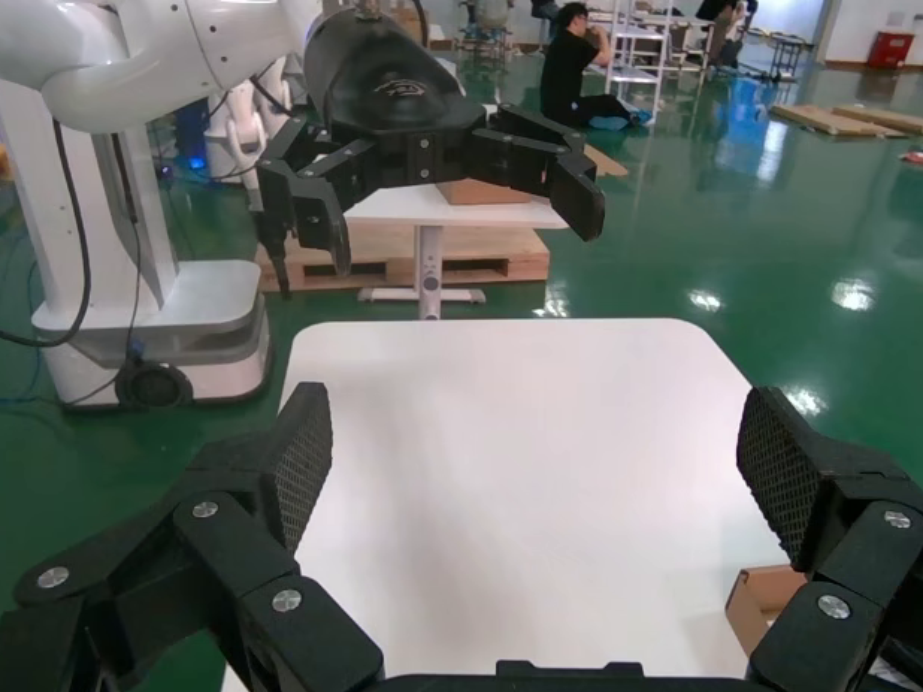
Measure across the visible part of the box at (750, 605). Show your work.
True size ≈ 6.3 cm
Endpoints: (733, 628), (780, 566)
Size in the image = √((780 − 733)² + (628 − 566)²) = 78 px
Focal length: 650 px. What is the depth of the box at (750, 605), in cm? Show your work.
Distance from the camera = focal length × true size / size in the image = 650 × 6.3 / 78 = 52.5 cm
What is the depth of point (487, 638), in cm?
52.7
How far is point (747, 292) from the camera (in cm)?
279.7
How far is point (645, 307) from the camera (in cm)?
269.1
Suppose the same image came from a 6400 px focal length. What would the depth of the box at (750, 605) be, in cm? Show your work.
Distance from the camera = focal length × true size / size in the image = 6400 × 6.3 / 78 = 516.9 cm
